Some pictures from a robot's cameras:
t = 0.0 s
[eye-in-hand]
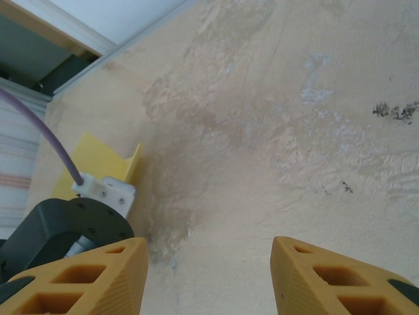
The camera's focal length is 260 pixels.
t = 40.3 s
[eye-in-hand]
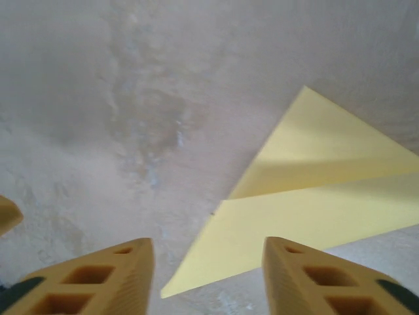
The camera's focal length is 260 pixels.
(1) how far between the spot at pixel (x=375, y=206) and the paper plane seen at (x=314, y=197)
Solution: Approx. 2.7 centimetres
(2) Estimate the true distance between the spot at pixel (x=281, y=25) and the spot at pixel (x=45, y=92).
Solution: Approx. 24.9 centimetres
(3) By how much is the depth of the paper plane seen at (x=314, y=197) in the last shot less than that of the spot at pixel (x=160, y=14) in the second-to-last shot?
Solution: 38.6 centimetres
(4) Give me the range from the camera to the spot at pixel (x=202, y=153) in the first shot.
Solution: Approx. 33.2 centimetres
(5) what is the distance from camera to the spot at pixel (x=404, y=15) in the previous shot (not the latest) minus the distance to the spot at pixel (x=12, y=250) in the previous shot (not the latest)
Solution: Approx. 5.8 centimetres
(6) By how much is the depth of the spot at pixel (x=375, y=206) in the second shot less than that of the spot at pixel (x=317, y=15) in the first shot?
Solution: 15.9 centimetres
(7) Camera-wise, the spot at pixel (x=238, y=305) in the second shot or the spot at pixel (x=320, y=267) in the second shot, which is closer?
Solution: The spot at pixel (x=320, y=267) in the second shot
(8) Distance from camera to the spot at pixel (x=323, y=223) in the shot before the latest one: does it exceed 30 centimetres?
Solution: Nope
